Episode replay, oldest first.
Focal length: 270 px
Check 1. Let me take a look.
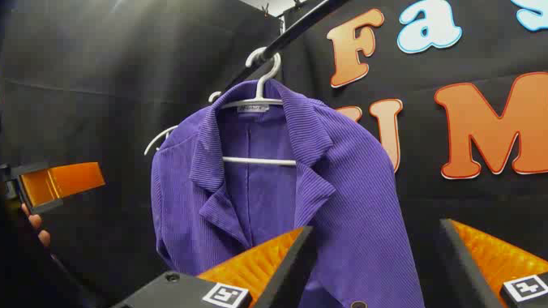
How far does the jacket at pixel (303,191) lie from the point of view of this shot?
32.0 centimetres or so.
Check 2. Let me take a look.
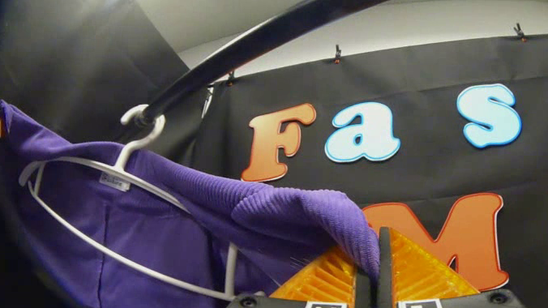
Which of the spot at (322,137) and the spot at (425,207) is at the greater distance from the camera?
The spot at (322,137) is farther.
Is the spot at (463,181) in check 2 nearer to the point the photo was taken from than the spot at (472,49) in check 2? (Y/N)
Y.
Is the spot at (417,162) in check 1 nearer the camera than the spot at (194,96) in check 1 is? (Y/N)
Y.
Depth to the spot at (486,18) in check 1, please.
The depth is 47.5 centimetres.
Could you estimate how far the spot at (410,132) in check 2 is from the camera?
Depth: 64.0 centimetres.
